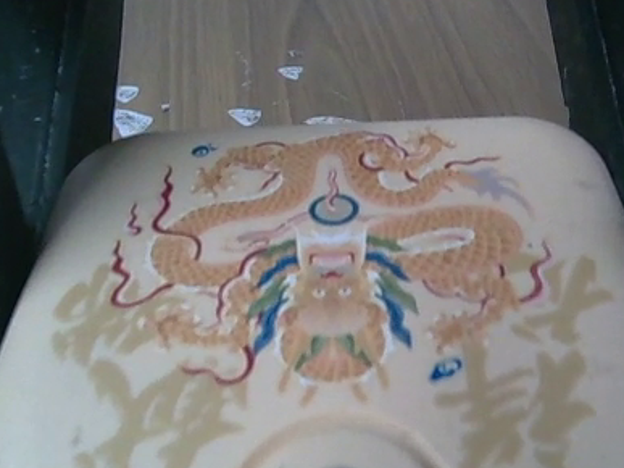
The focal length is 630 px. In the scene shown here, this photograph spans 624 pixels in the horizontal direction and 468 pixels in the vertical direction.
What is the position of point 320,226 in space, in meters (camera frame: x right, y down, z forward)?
(0.001, -0.001, 0.055)

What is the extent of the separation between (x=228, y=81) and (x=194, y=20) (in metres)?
0.04

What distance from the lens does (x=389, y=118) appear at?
0.670 feet

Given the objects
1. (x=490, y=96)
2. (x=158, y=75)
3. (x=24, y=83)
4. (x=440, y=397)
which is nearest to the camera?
(x=440, y=397)

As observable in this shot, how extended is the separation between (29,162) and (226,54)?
17.6 centimetres

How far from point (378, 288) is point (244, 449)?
0.02 m

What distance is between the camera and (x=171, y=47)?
24.1cm

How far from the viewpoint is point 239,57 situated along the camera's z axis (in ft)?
0.77

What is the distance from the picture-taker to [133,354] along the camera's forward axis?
49 millimetres

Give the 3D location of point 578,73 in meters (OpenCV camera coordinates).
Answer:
(0.031, -0.018, 0.071)

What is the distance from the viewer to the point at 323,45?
0.23m

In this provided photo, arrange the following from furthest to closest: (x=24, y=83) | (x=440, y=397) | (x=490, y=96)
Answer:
(x=490, y=96) → (x=24, y=83) → (x=440, y=397)

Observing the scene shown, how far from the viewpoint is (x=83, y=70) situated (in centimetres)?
7.9

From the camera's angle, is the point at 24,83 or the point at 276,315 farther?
the point at 24,83

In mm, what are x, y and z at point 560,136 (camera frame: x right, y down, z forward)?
(25, -10, 62)

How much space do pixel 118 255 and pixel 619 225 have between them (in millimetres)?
44

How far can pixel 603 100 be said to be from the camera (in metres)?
0.07

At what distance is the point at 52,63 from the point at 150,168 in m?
0.02

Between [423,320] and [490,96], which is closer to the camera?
[423,320]

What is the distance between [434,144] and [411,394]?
27mm

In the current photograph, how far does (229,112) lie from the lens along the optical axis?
213 millimetres

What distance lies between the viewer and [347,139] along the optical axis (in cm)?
6.3

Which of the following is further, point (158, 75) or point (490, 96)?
point (158, 75)
